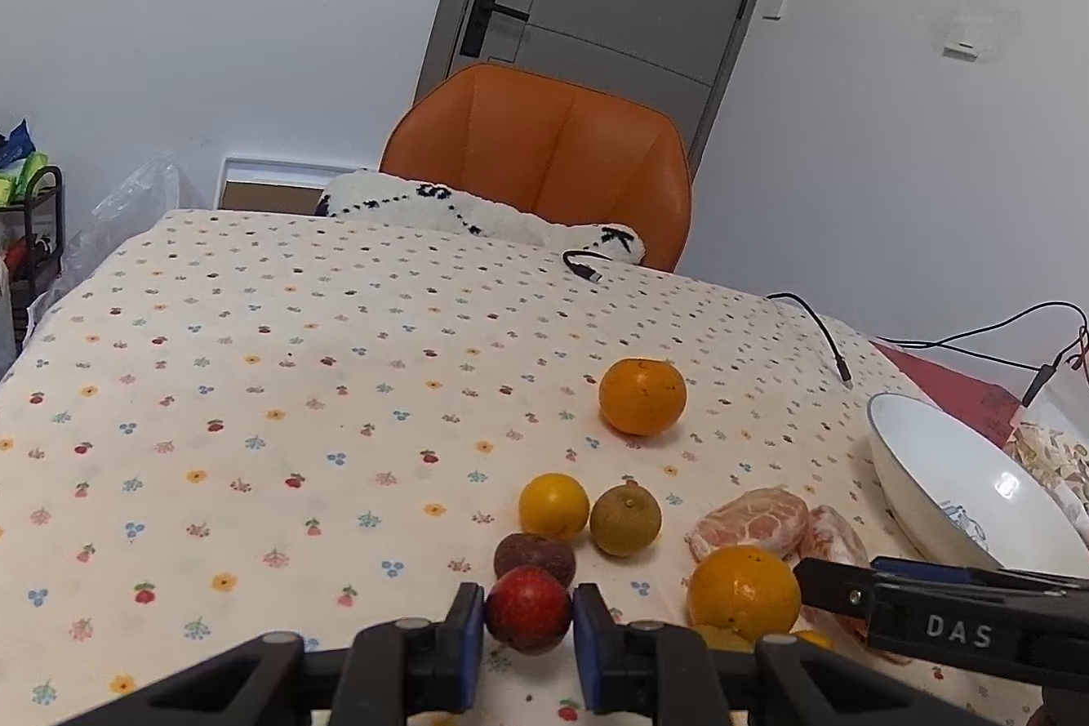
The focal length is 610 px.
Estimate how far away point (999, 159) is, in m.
0.778
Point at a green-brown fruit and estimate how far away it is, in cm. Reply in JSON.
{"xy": [625, 522], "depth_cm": 21.5}
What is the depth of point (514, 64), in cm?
141.0
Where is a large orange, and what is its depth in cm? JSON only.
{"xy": [744, 593], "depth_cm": 18.4}
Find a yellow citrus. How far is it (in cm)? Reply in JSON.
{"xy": [553, 505], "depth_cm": 21.2}
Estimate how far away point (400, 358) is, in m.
0.300
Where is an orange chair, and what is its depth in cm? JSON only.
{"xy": [540, 154], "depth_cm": 88.5}
